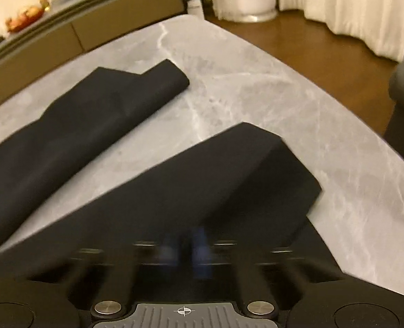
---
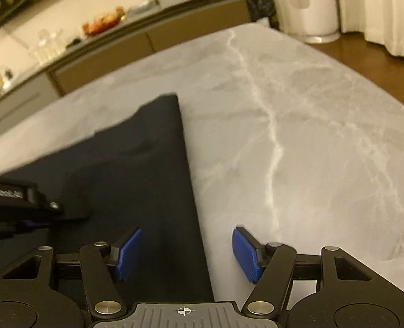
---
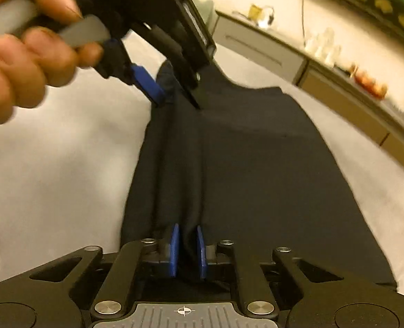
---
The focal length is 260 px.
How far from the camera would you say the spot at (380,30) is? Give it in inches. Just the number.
45.0
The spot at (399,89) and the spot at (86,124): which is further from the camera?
spot at (399,89)
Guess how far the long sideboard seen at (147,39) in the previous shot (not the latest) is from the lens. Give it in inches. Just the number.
46.5
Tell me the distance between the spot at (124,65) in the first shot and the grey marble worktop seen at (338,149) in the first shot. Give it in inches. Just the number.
10.3
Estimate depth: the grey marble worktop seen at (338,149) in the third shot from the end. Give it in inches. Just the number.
6.6
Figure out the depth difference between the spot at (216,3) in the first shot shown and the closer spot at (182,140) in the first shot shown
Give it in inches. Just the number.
43.3
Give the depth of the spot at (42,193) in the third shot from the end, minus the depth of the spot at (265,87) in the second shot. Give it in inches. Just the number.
-4.5
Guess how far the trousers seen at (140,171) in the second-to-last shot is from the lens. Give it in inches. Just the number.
7.8
